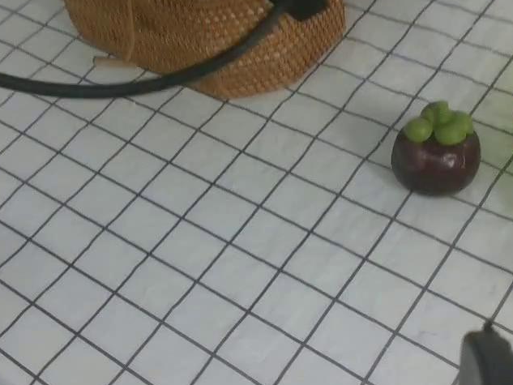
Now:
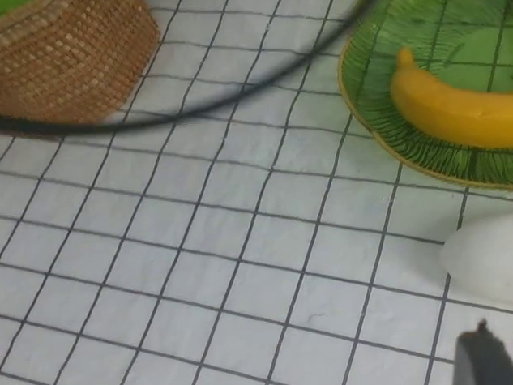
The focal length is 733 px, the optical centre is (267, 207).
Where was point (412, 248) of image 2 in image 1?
out of view
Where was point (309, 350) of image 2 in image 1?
[413, 364]
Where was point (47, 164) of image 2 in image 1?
[207, 119]
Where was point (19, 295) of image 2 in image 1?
[151, 229]
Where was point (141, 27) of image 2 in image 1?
[332, 17]
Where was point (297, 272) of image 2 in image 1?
[419, 287]
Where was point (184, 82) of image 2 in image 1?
[356, 79]
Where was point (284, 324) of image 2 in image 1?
[394, 332]
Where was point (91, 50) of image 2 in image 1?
[283, 25]
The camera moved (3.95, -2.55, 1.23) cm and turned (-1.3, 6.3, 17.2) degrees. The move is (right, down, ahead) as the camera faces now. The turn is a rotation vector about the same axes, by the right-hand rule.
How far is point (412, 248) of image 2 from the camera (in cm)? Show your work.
In image 1: out of view, so can't triangulate
Depth by eye ≈ 49.0 cm
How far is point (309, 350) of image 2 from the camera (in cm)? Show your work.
In image 1: (413, 364)
Lens distortion: small
With the camera's turn undone = (413, 364) rotated by (1.3, -6.3, -17.2) degrees = (368, 307)
Shift in x = 368 - 309 = 59 px
Pixels from centre = 368 - 267 = 101 px
Depth = (focal length · move right - pixels from centre · move ahead) / shift = (733 · 3.95 - 101 · 1.23) / 59 = (2895.35 - 124.23) / 59 = 2771.12 / 59 = 47.0 cm
